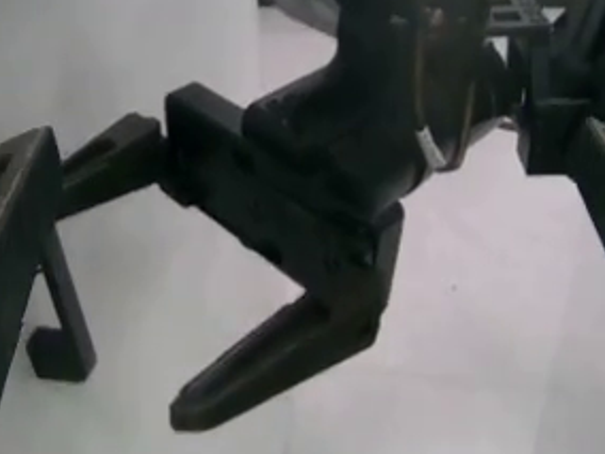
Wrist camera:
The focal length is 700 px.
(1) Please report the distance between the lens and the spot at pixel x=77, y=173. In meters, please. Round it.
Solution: 0.25 m.
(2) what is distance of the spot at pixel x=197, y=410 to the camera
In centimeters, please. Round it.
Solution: 24 cm.
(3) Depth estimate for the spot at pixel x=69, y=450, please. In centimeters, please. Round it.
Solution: 32 cm.
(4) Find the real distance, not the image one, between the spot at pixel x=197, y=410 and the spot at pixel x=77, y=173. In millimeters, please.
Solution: 93 mm.
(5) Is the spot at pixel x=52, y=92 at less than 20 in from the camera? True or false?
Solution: True.
